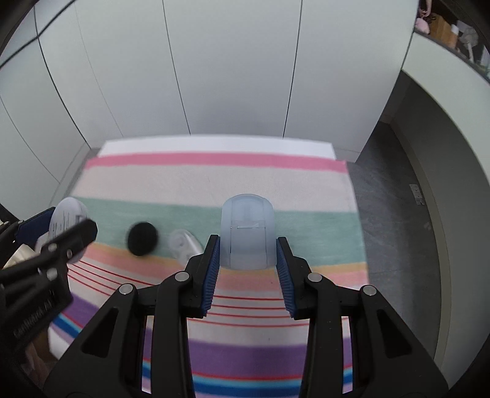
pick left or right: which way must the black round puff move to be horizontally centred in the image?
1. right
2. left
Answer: 1.
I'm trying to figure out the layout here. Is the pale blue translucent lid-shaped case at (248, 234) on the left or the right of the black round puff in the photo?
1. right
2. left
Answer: 1.
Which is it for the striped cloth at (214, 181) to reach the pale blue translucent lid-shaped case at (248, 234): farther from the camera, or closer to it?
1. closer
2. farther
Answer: 1.
